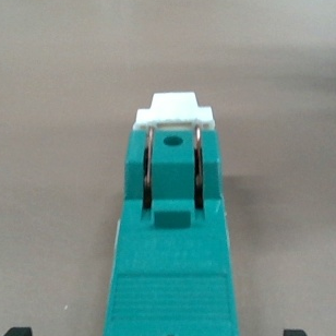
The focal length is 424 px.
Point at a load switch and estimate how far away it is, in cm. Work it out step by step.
Location: (171, 260)
Edge pixels: (116, 242), (228, 242)
Span in the image = 228 - 116 = 112 px
True span ≈ 4.3 cm
Depth = focal length · true span / span in the image = 424 · 4.3 / 112 = 16.3 cm
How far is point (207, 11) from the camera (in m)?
0.54
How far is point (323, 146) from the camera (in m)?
0.28
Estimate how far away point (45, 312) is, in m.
0.17
